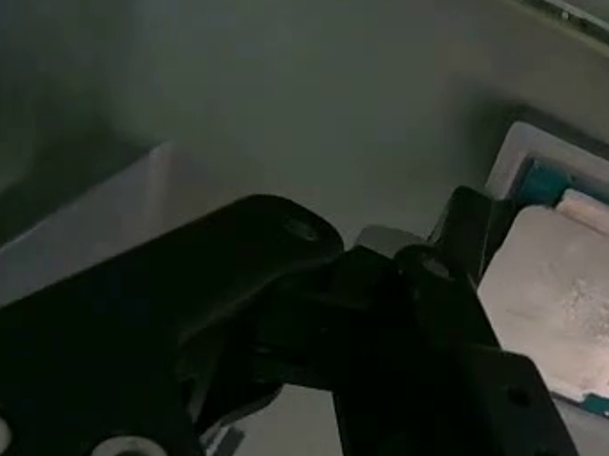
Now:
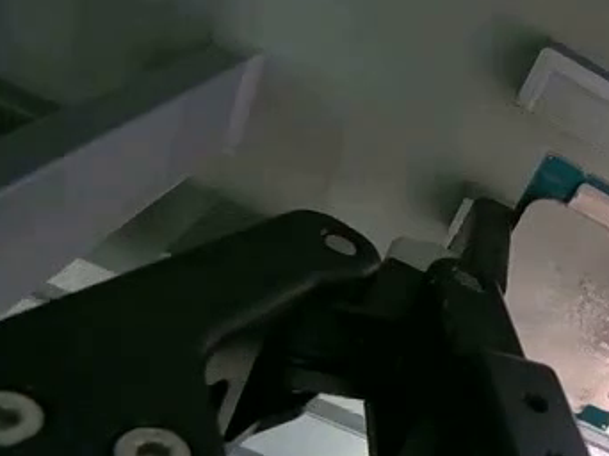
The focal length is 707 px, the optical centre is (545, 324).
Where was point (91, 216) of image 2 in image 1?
out of view
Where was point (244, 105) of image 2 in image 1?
[154, 206]
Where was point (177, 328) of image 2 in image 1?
on the gripper
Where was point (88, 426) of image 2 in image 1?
on the gripper
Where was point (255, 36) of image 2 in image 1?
[157, 122]
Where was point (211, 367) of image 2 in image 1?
on the gripper
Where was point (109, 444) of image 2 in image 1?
on the gripper
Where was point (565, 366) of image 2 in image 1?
out of view
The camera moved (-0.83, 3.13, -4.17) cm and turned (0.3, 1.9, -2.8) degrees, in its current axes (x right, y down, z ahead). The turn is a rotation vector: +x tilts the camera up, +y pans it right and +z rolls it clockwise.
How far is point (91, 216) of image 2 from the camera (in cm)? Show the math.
Match in image 1: out of view, so can't triangulate
Estimated depth ≈ 14.1 cm
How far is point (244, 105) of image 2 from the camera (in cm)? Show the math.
Match in image 1: (154, 206)
Lens distortion: small
With the camera's turn undone = (154, 206) rotated by (-0.3, -1.9, 2.8) degrees = (130, 188)
Disparity in x = 130 - 244 = -114 px
Pixels from centre = 130 - 545 = -415 px
Depth = (focal length * move right - pixels from centre * move ahead) / disparity = (707 * (-0.83) - (-415) * (-4.17)) / (-114) = (-586.81 - 1730.55) / (-114) = -2317.36 / (-114) = 20.3 cm
